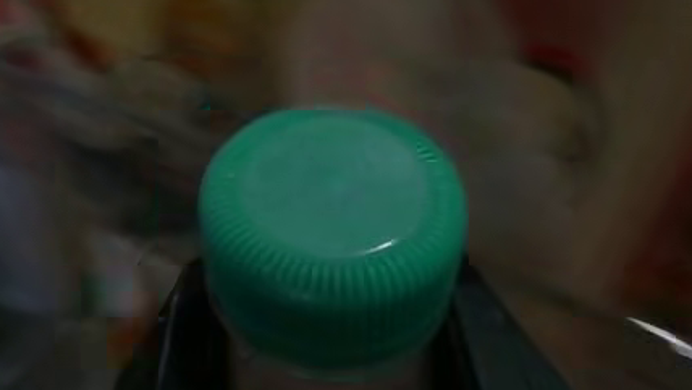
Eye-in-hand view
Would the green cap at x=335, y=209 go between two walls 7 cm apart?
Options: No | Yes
Yes
